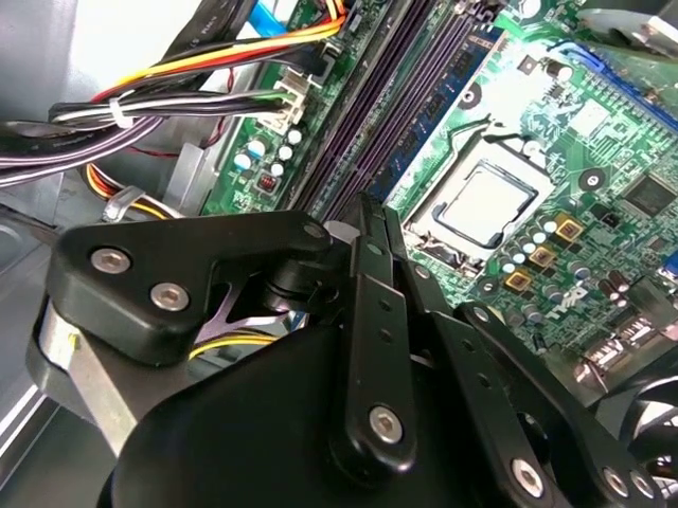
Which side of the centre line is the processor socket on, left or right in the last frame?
right
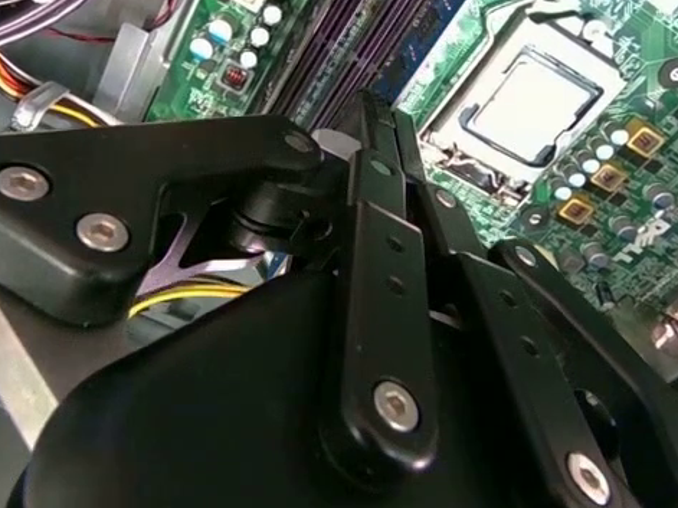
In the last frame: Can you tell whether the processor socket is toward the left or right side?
right
